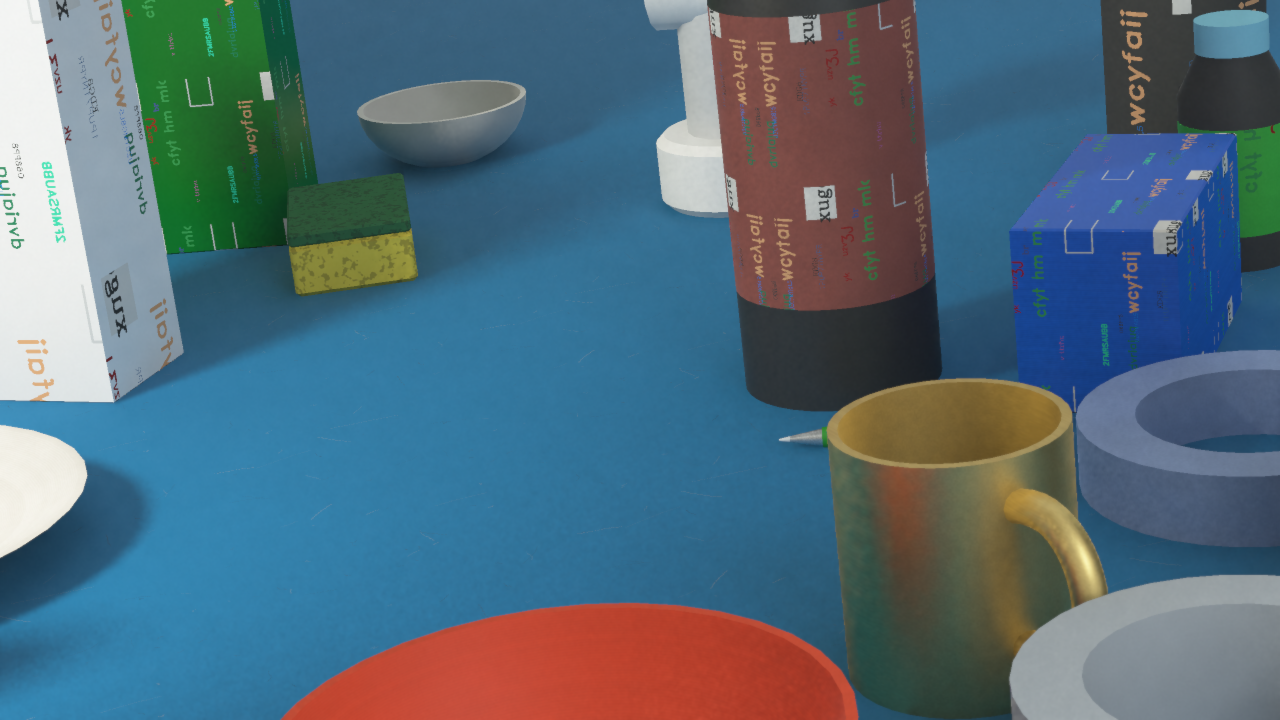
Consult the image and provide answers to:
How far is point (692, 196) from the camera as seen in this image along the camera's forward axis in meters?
1.215

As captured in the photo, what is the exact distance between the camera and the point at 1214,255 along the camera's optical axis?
96.2cm

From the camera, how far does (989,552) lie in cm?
70.3

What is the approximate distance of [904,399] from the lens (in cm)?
75.6

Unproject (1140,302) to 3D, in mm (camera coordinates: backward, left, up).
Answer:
(-905, -176, 20)

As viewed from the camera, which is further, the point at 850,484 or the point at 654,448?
the point at 654,448

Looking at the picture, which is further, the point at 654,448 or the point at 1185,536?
the point at 654,448

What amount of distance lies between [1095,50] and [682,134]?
329mm

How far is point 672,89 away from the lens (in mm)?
1473

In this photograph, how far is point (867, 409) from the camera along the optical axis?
750 mm

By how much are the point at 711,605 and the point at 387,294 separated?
390 mm

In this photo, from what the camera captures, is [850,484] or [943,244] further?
[943,244]

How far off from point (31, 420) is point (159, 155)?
0.758ft

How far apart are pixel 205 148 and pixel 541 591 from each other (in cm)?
47.8

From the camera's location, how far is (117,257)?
1.057 meters

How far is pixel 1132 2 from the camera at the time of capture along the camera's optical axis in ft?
3.772

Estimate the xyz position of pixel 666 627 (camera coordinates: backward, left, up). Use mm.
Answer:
(-696, -7, -73)
